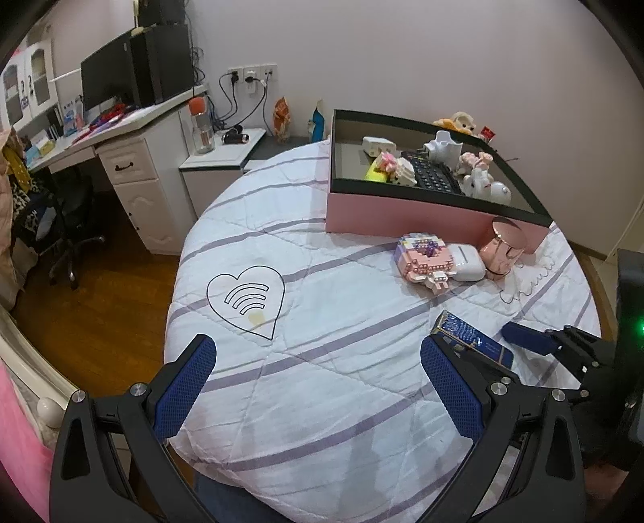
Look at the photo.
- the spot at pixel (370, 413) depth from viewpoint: 13.7 centimeters
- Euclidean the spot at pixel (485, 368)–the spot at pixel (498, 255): 12.0 centimeters
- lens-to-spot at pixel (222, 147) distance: 97.4 centimeters
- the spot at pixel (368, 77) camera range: 86.9 centimeters
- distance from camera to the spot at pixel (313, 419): 13.4 centimeters
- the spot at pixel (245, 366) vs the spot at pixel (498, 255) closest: the spot at pixel (245, 366)
